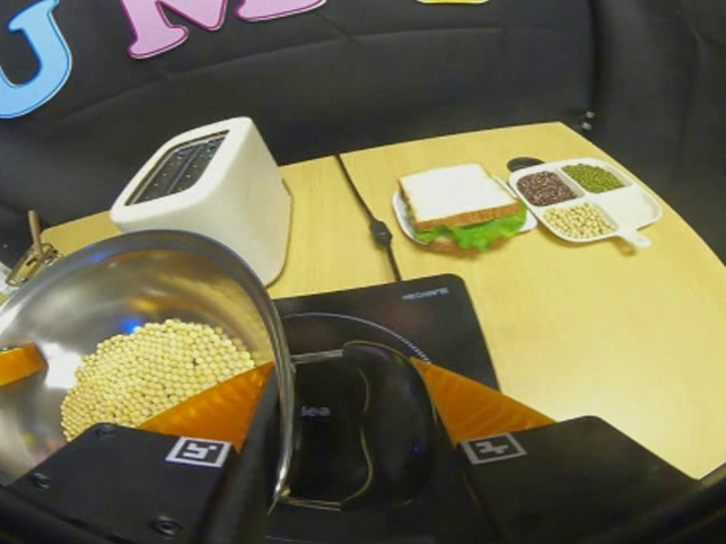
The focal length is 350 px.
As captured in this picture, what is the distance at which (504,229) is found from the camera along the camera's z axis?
30.0 cm

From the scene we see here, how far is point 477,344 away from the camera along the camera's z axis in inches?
8.43

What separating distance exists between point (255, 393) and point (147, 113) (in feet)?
2.058

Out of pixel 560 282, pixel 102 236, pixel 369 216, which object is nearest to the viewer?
pixel 560 282

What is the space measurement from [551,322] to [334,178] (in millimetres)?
346

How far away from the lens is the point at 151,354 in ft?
0.619

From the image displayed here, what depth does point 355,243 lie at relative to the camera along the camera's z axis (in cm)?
36.0

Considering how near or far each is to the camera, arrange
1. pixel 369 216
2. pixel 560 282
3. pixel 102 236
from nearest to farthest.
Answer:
pixel 560 282 → pixel 369 216 → pixel 102 236

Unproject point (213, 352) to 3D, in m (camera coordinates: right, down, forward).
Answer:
(-0.088, 0.057, 0.186)

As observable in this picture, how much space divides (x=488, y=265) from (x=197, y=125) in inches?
21.84

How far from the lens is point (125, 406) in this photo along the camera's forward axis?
159 mm

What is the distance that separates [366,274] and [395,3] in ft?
1.611

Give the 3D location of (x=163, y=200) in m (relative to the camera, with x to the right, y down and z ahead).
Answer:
(-0.163, -0.065, 0.239)

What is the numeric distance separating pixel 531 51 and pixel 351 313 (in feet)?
2.124

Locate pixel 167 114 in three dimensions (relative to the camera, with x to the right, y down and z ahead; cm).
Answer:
(-35.3, -32.1, 47.9)

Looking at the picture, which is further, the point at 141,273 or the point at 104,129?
the point at 104,129

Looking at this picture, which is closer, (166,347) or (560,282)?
(166,347)

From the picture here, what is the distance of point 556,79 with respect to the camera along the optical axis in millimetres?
505

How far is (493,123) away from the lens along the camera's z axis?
0.600m

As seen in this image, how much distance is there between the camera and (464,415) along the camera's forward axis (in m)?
0.092

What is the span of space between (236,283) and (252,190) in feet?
0.574

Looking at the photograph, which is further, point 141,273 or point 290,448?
point 141,273

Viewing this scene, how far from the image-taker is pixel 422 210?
1.060 feet
